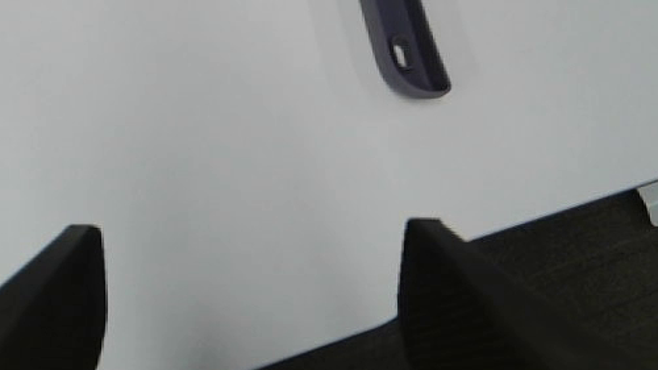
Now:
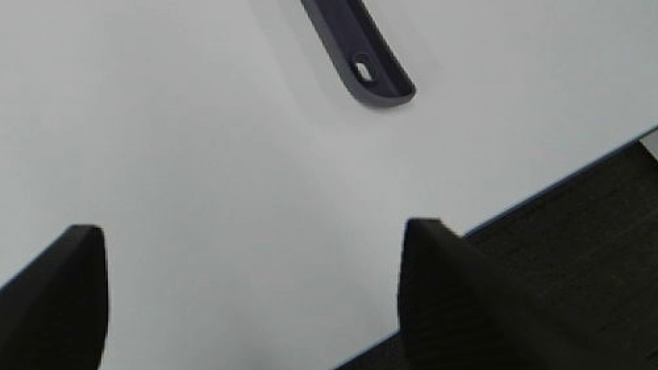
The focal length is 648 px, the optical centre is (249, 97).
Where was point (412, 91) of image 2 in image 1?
[446, 87]
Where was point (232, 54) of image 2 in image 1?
[268, 8]
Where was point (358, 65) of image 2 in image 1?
[396, 48]
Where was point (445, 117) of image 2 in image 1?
[474, 121]
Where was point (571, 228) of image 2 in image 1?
[541, 241]
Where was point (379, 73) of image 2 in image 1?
[416, 61]
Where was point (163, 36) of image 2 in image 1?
out of view
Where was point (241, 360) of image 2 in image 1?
[218, 321]
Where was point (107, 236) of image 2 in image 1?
[104, 168]
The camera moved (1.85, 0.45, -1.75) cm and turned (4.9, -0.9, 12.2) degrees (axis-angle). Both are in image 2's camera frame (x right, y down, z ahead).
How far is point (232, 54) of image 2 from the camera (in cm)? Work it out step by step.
Same point in image 1: (268, 8)
Lens distortion: small
Corrected for the turn = (268, 8) rotated by (-4.9, 0.9, -12.2) degrees = (265, 60)
Parallax in x = 265 - 232 = 33 px
Pixels from centre = 265 - 249 = 16 px
Depth = (focal length · move right - pixels from centre · move ahead) / parallax = (648 · 1.85 - 16 · (-1.75)) / 33 = (1198.8 - (-28)) / 33 = 1226.8 / 33 = 37.2 cm
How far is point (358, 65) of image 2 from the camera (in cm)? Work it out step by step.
Same point in image 1: (396, 48)
Lens distortion: small
Corrected for the turn = (396, 48) rotated by (-4.9, 0.9, -12.2) degrees = (398, 72)
Parallax in x = 398 - 358 = 40 px
Pixels from centre = 398 - 249 = 149 px
Depth = (focal length · move right - pixels from centre · move ahead) / parallax = (648 · 1.85 - 149 · (-1.75)) / 40 = (1198.8 - (-260.75)) / 40 = 1459.55 / 40 = 36.5 cm
